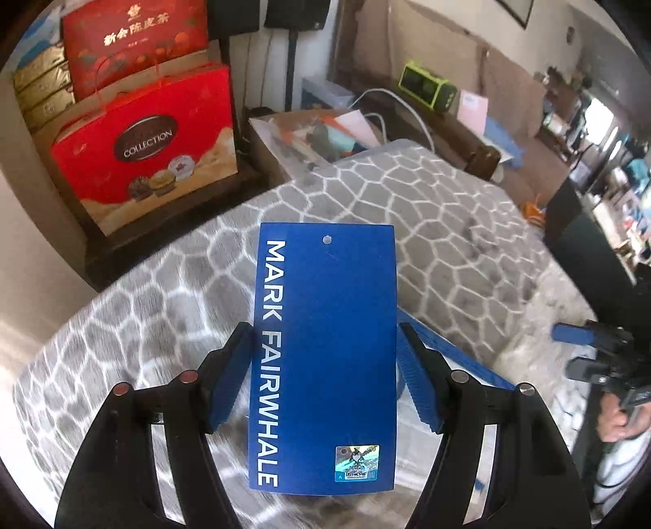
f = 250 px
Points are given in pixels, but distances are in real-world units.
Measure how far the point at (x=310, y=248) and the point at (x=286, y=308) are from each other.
It's about 0.032 meters.
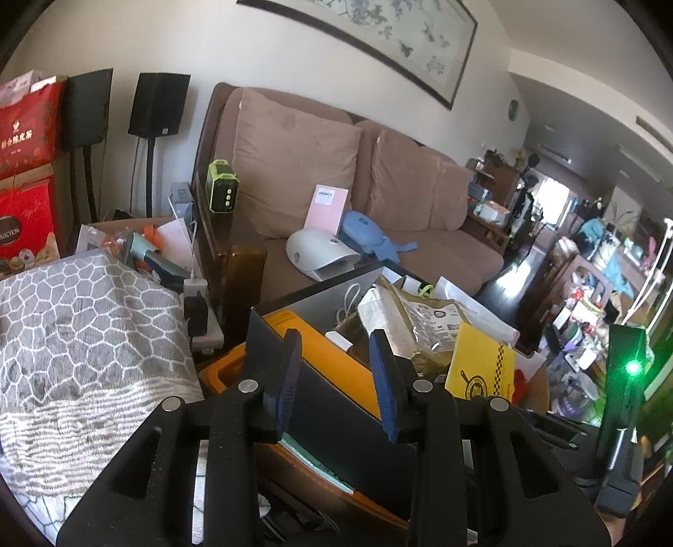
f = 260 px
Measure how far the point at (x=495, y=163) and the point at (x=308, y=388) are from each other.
It's about 3.028 meters.
